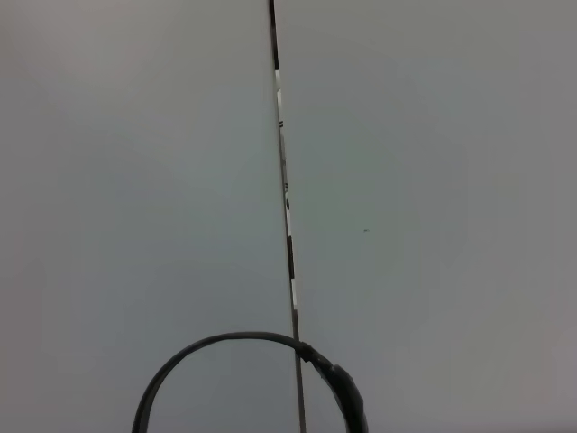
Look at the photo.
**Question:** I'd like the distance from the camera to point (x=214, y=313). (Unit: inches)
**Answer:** Estimated at 21.2 in.

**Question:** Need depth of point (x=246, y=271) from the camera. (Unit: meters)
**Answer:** Somewhere near 0.538 m.

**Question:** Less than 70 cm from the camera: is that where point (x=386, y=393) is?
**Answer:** Yes

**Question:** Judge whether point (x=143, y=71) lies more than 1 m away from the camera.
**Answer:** No

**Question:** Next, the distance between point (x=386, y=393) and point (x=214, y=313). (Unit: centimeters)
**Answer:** It comes to 18.2 cm.

